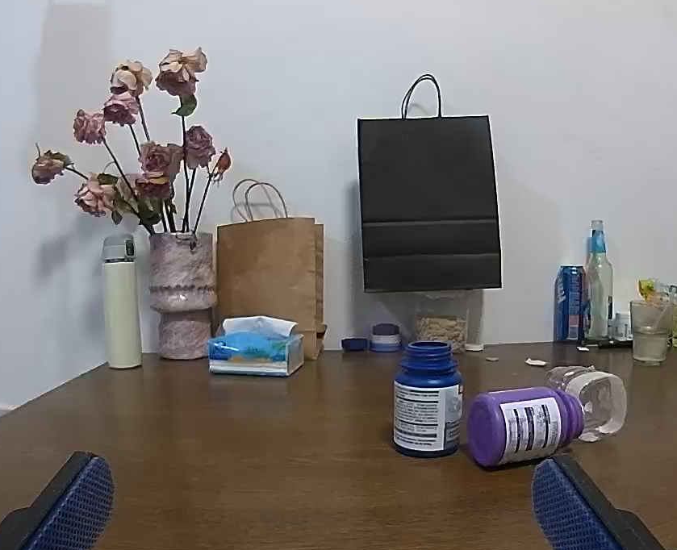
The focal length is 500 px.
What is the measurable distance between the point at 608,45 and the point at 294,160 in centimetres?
83.6

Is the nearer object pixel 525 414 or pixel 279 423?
pixel 525 414

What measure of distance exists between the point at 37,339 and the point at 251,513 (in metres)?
0.93

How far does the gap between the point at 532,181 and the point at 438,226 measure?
30.0cm

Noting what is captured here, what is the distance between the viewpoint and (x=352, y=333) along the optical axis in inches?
39.96

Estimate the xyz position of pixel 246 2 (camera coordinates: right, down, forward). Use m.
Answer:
(-0.199, -0.618, 0.985)

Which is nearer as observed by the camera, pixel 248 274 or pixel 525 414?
pixel 525 414

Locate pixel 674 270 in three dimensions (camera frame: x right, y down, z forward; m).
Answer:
(0.836, -0.027, 1.034)

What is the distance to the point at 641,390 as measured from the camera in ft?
1.94

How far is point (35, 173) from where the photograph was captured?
80.7cm

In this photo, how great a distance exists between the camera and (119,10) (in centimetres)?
97.8

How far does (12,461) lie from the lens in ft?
1.23

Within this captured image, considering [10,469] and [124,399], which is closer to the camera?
[10,469]

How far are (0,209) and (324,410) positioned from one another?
0.94 m

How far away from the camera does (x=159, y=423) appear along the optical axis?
0.52 m

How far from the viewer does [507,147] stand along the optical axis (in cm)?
101.0

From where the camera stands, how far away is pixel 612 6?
1.01 m

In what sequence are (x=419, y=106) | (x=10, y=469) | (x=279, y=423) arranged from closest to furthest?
(x=10, y=469) < (x=279, y=423) < (x=419, y=106)

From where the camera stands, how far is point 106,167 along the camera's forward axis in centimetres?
98.0

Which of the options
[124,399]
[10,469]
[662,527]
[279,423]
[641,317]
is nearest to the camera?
[662,527]

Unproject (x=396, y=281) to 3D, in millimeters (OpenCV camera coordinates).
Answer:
(104, 10, 891)

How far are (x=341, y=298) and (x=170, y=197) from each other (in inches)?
15.54

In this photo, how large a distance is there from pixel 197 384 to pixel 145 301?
0.32m
